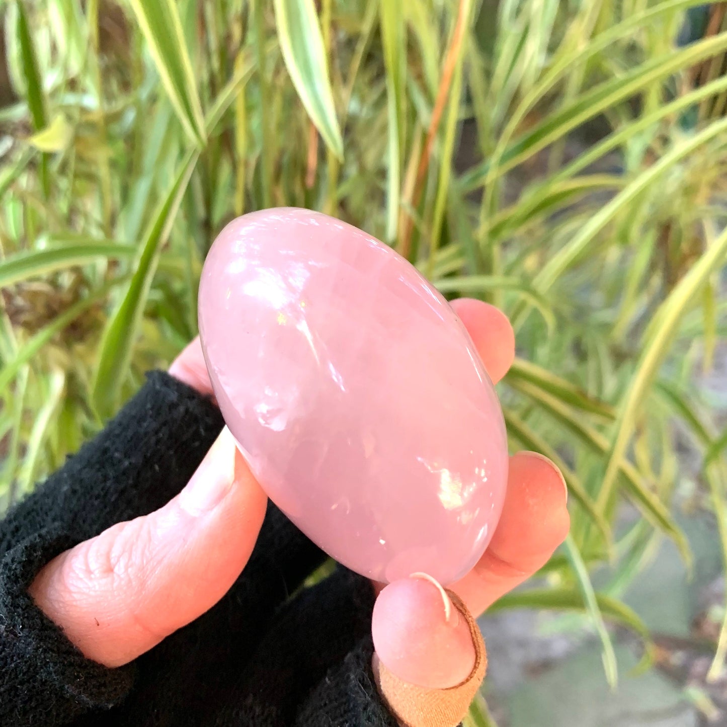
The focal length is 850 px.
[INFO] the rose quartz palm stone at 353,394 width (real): 4cm
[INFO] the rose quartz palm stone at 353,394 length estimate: 7cm
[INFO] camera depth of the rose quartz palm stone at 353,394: 13cm
